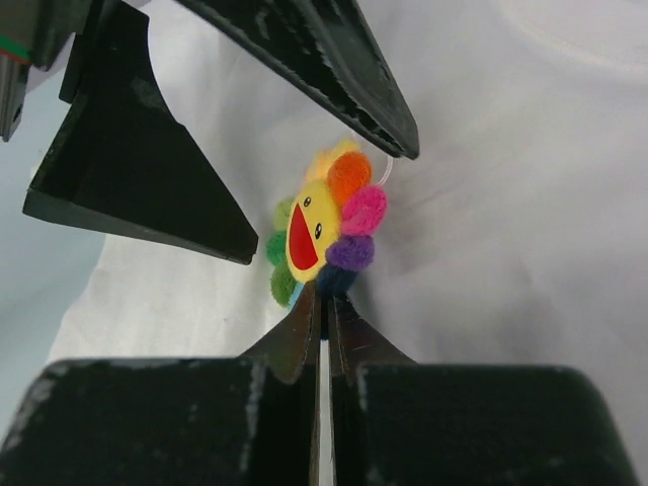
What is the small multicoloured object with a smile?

A fuzzy rainbow flower

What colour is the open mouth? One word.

Red

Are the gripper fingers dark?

Yes, the gripper fingers are black.

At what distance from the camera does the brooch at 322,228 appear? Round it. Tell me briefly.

Relative to the camera, the brooch at 322,228 sits at a depth of 0.14 m.

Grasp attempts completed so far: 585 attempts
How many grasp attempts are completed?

585 attempts

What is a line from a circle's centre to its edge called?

It is called a radius.

